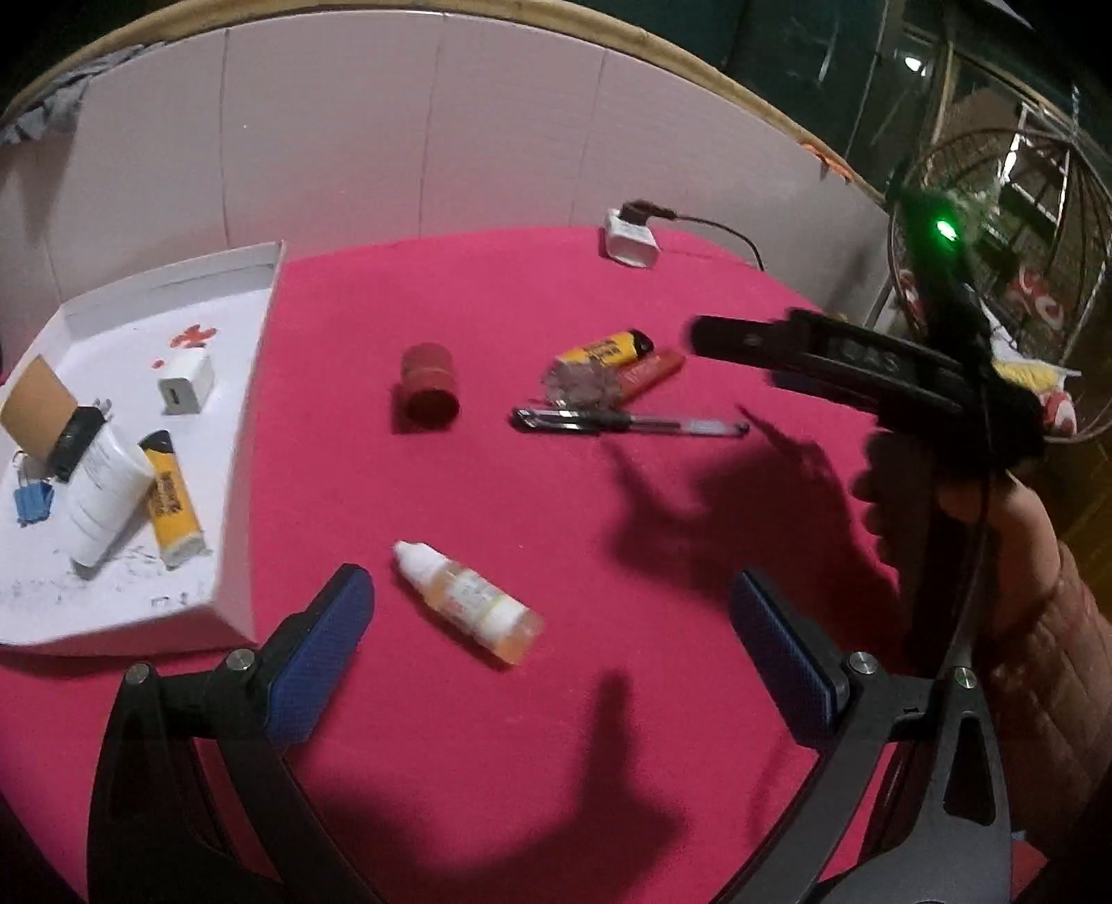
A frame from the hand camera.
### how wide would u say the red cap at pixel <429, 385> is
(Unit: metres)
Just about 0.027 m.

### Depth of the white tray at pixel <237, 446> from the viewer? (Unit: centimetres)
Estimated at 13.8 cm.

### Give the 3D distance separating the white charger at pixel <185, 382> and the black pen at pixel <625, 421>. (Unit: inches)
The distance is about 9.8 in.

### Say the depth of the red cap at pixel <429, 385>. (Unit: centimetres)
Roughly 19.6 cm from the viewpoint.

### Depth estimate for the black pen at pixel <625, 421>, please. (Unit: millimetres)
235 mm or so.

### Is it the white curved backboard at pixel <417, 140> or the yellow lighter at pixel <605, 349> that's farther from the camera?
I'd go with the white curved backboard.

